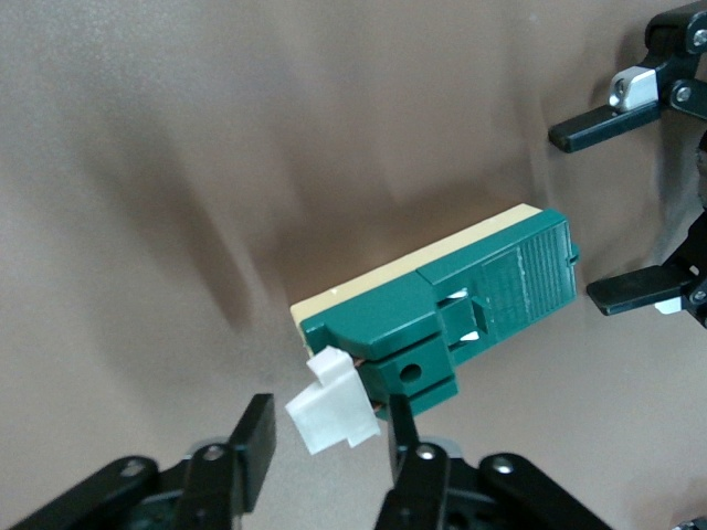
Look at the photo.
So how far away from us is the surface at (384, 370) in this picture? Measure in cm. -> 15.1 cm.
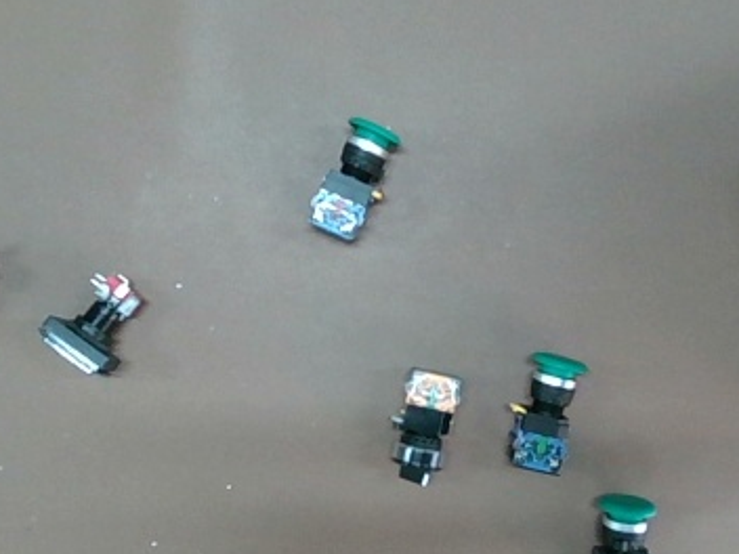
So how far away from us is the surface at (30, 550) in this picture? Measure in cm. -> 56.1 cm.
